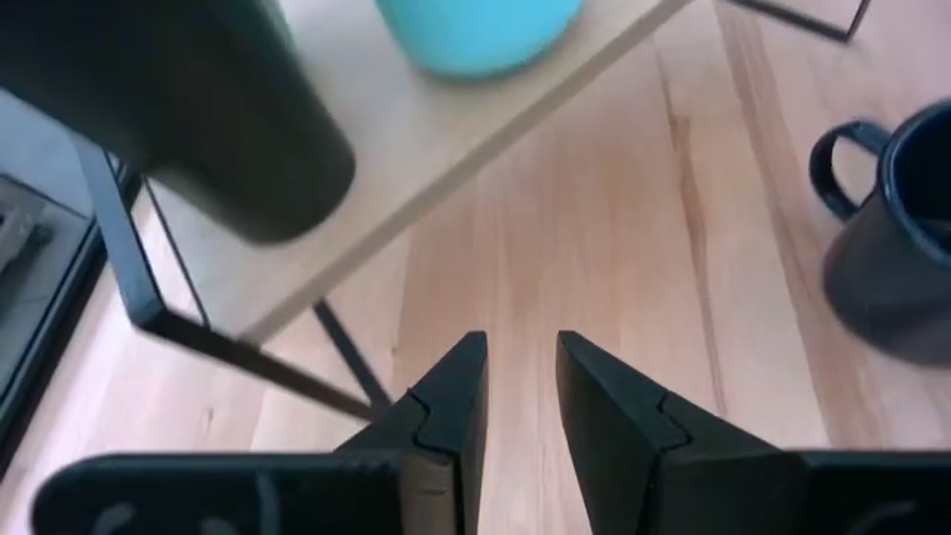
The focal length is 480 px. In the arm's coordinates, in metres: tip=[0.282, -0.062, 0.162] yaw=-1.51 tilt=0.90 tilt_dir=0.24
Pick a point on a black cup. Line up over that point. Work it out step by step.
Black cup: at (886, 269)
Going straight down, the gripper lands at: (571, 468)
Gap right in the picture: about 0.144 m
Gap up in the picture: about 0.066 m
Picture right, in the arm's axes = (cos(yaw), sin(yaw)) = (cos(-1.51), sin(-1.51)) = (0.061, -0.998)
Picture up, in the arm's axes = (-sin(yaw), cos(yaw)) = (0.998, 0.061)
Move = gap right * picture right + gap up * picture up = 0.144 * (0.061, -0.998) + 0.066 * (0.998, 0.061) = (0.075, -0.140) m
Target = tip + move = (0.282, -0.062) + (0.075, -0.140) = (0.357, -0.202) m
Distance to move = sqrt(0.075^2 + (-0.140)^2) = 0.159 m
Lined up before the move (within 0.02 m)? 0.159 >= 0.02, so no
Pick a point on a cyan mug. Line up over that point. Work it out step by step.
Cyan mug: at (467, 37)
Going straight down, the gripper lands at: (571, 468)
Gap right in the picture: about -0.015 m
Gap up in the picture: about 0.118 m
Picture right, in the arm's axes = (cos(yaw), sin(yaw)) = (cos(-1.51), sin(-1.51)) = (0.061, -0.998)
Picture up, in the arm's axes = (-sin(yaw), cos(yaw)) = (0.998, 0.061)
Move = gap right * picture right + gap up * picture up = -0.015 * (0.061, -0.998) + 0.118 * (0.998, 0.061) = (0.117, 0.022) m
Target = tip + move = (0.282, -0.062) + (0.117, 0.022) = (0.399, -0.040) m
Distance to move = sqrt(0.117^2 + 0.022^2) = 0.119 m
Lined up before the move (within 0.02 m)? 0.119 >= 0.02, so no
